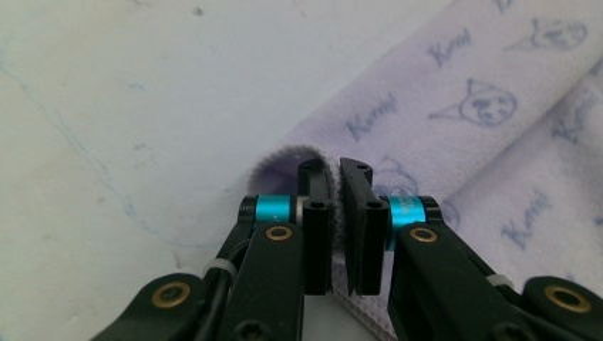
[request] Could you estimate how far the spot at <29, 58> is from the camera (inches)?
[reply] 6.0 inches
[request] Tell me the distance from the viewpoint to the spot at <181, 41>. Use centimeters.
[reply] 16.0 centimeters
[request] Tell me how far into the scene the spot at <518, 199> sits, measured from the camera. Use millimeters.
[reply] 109 millimeters
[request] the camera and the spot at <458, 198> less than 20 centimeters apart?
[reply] yes
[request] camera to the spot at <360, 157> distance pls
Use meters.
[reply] 0.119 meters
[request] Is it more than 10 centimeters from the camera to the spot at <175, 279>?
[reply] no
